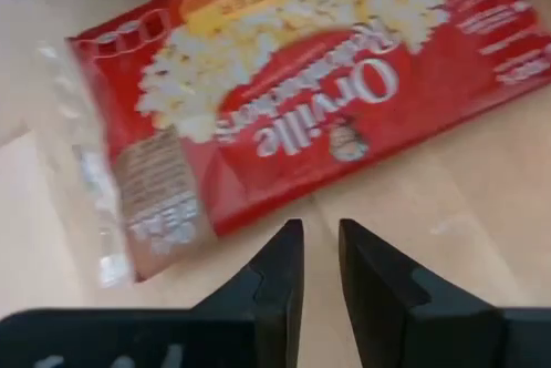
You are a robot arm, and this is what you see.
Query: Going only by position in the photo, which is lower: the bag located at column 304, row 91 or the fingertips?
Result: the fingertips
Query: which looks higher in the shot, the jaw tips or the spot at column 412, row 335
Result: the jaw tips
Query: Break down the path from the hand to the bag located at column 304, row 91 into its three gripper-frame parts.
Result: 6 mm left, 37 mm up and 33 mm forward
